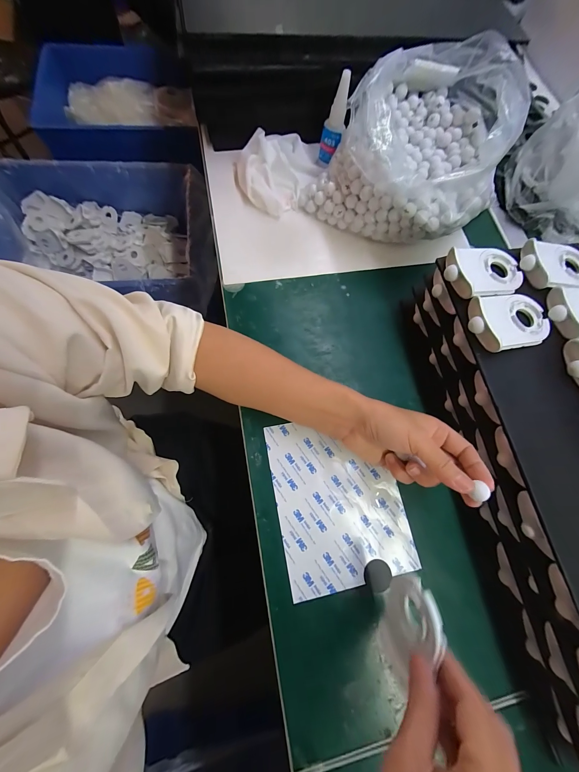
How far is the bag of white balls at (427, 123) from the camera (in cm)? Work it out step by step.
Endpoints: (485, 31), (376, 241)
Actual size ~ 32.2 cm
Size in pixels = sqrt((485 - 376)**2 + (241 - 31)**2) = 237 px
Focal length ~ 280 px
Distance from the camera = focal length * actual size / size in pixels = 280 * 32.2 / 237 = 38.0 cm
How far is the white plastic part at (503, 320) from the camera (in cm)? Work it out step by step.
Endpoints: (468, 323), (550, 323)
Actual size ~ 8.3 cm
Size in pixels = 550 - 468 = 82 px
Distance from the camera = focal length * actual size / size in pixels = 280 * 8.3 / 82 = 28.3 cm
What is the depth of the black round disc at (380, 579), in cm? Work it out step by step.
Endpoints: (376, 558), (376, 595)
Actual size ~ 3.7 cm
Size in pixels = 595 - 558 = 37 px
Distance from the camera = focal length * actual size / size in pixels = 280 * 3.7 / 37 = 28.0 cm
